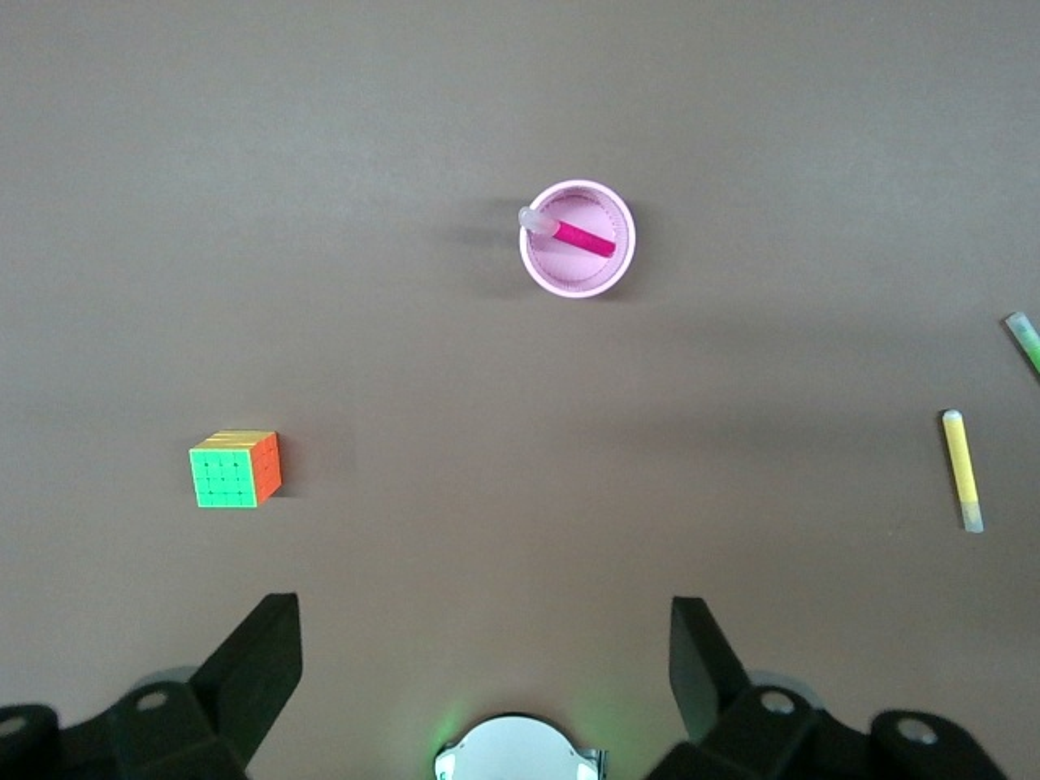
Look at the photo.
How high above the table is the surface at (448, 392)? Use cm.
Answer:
0.0 centimetres.
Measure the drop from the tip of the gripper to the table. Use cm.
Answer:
45.6 centimetres.
